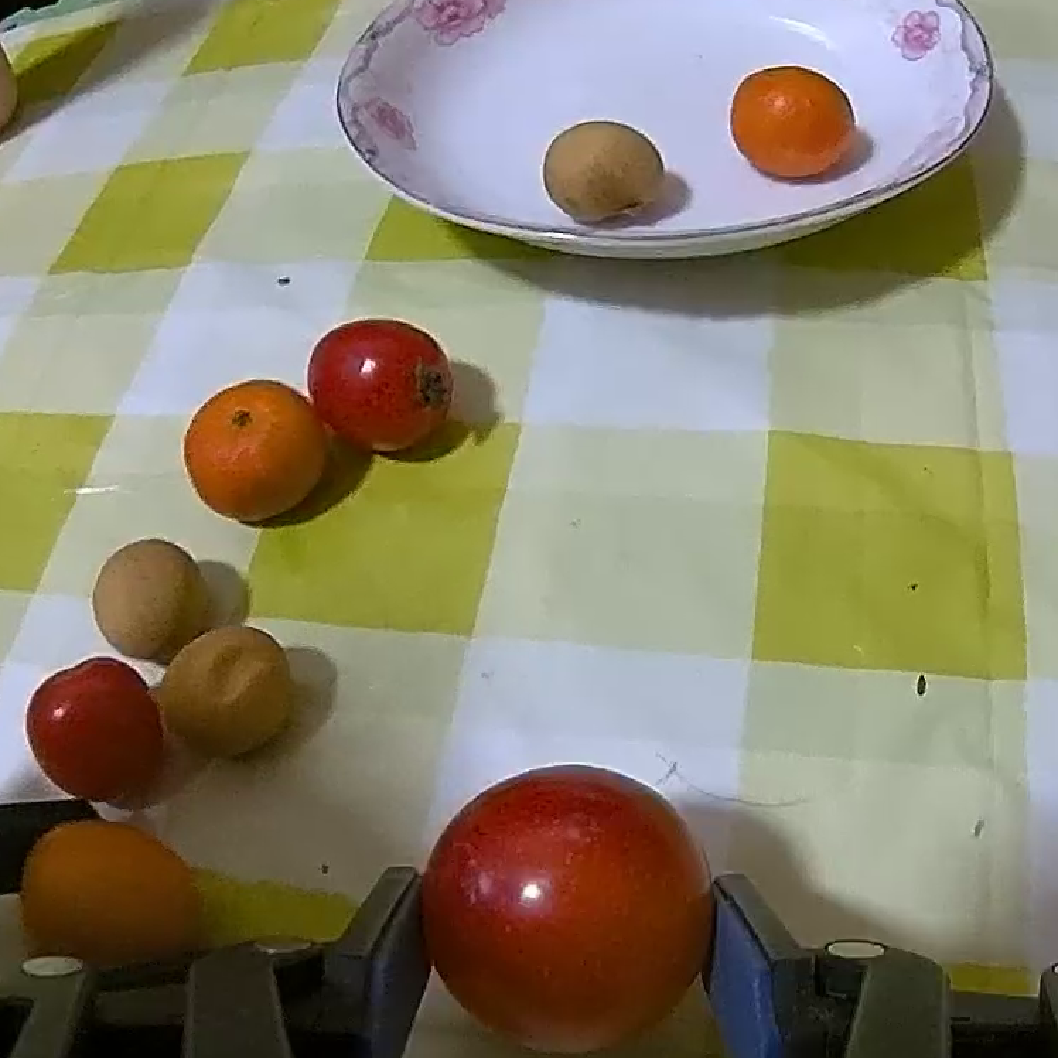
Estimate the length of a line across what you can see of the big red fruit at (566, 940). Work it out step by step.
True size ≈ 3.6 cm
Edges: (566, 767), (566, 1051)
Size in the image = 1051 - 767 = 284 px
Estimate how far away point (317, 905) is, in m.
0.191
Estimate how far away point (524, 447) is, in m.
0.236
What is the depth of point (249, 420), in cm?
22.0
